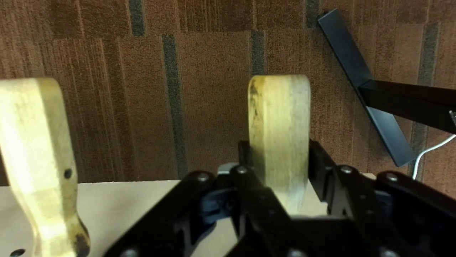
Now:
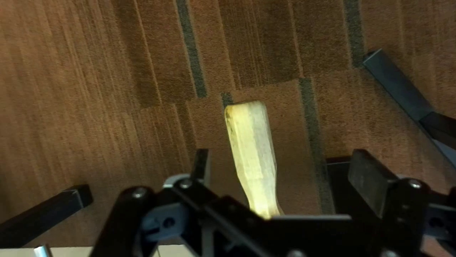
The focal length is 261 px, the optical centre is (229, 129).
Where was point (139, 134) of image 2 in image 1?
[48, 72]
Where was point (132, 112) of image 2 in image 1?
[41, 42]
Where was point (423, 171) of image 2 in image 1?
[352, 140]
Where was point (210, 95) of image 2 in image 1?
[148, 34]
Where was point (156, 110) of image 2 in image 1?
[75, 44]
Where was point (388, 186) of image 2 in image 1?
on the gripper
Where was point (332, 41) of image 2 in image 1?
out of view
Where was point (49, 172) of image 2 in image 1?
out of view
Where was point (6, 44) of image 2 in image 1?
out of view
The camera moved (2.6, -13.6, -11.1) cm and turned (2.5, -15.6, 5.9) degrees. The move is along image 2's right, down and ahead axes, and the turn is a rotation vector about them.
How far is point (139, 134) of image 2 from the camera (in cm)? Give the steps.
In image 1: (48, 72)
Lens distortion: small
Without the rotation = (48, 72) rotated by (-2.5, 15.6, -5.9) degrees = (136, 103)
Shift in y = 103 - 134 = -31 px
Pixels from centre = 103 - 129 = -26 px
Depth = (focal length × move down - pixels from centre × move ahead) / shift = (261 × (-13.6) - (-26) × (-11.1)) / (-31) = (-3549.6 - 288.6) / (-31) = -3838.2 / (-31) = 123.8 cm
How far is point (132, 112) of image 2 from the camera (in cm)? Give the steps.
In image 1: (41, 42)
Lens distortion: small
Without the rotation = (41, 42) rotated by (-2.5, 15.6, -5.9) degrees = (129, 79)
Shift in y = 79 - 112 = -33 px
Pixels from centre = 79 - 129 = -50 px
Depth = (focal length × move down - pixels from centre × move ahead) / shift = (261 × (-13.6) - (-50) × (-11.1)) / (-33) = (-3549.6 - 555) / (-33) = -4104.6 / (-33) = 124.4 cm
